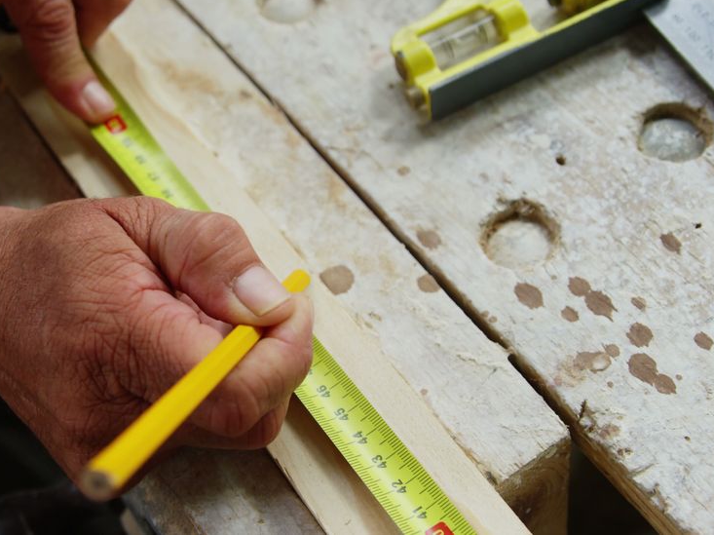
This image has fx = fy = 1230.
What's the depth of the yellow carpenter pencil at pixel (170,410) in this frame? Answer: about 12.6 in
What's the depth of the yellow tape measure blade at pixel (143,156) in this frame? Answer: about 17.8 in
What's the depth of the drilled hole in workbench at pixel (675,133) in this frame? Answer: about 17.1 in
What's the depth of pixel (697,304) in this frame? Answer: about 15.6 in
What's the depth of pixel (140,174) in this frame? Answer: about 17.5 in
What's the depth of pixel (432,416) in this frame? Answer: about 15.2 in
